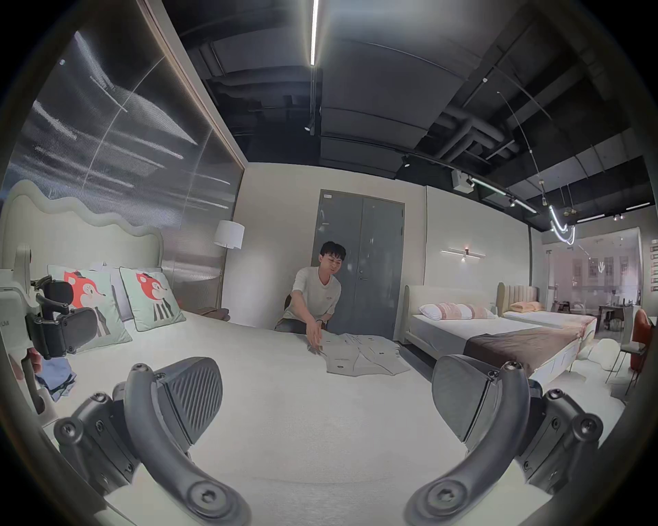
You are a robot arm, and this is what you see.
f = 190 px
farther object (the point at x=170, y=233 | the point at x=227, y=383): point at x=170, y=233
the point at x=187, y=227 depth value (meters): 1.75
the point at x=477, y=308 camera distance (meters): 2.49
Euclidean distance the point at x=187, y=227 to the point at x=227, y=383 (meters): 1.88
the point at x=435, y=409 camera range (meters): 0.49
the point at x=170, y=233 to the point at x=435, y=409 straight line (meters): 2.30
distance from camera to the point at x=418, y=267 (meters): 3.01
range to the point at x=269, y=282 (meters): 2.79
